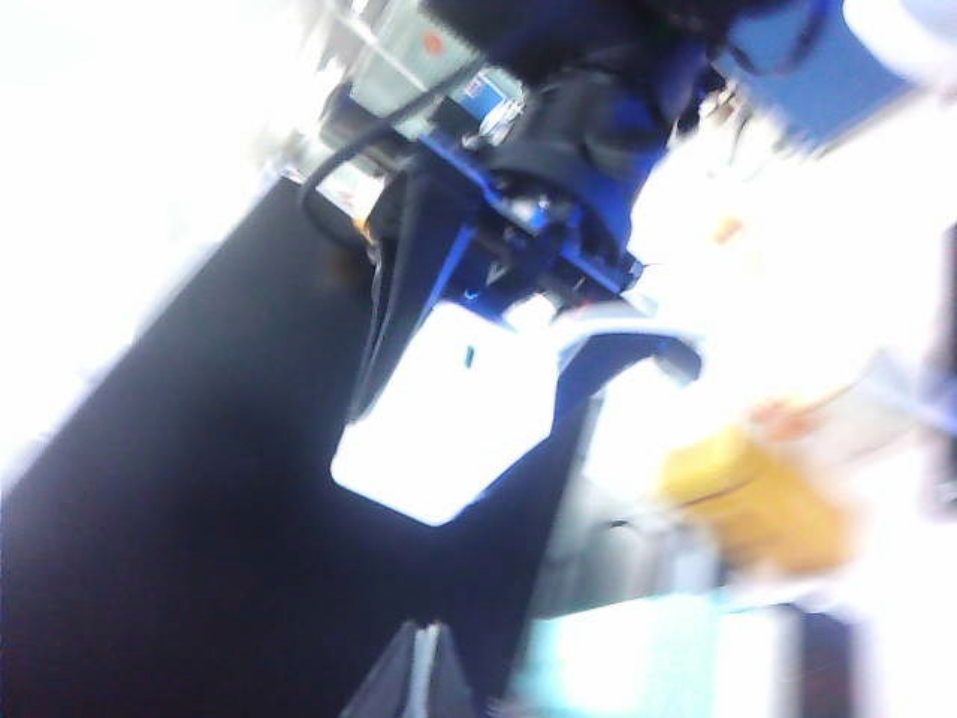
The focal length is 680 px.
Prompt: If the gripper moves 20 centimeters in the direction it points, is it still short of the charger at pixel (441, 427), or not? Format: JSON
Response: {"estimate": false}

